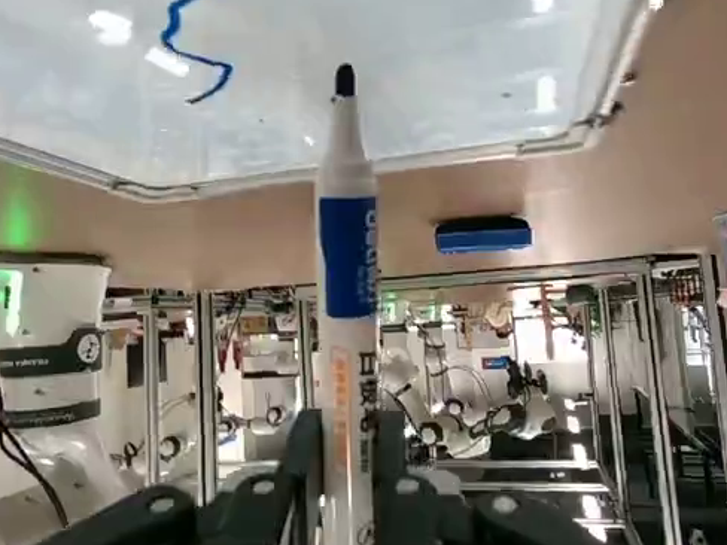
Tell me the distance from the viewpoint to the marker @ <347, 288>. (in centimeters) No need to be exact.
around 13 cm
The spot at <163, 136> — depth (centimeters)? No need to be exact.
around 29 cm
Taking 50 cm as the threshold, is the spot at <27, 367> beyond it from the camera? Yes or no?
yes
